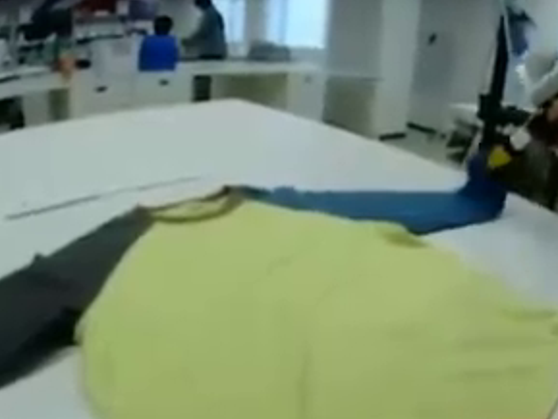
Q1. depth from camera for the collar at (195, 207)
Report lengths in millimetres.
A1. 465

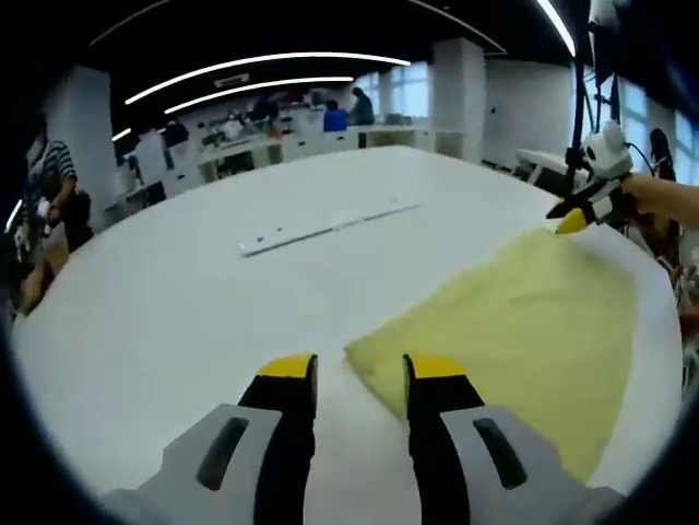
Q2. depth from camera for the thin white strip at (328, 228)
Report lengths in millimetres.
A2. 320

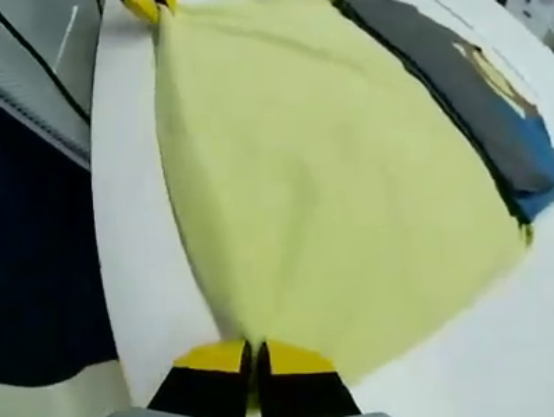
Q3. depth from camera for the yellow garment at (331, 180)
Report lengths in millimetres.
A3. 165

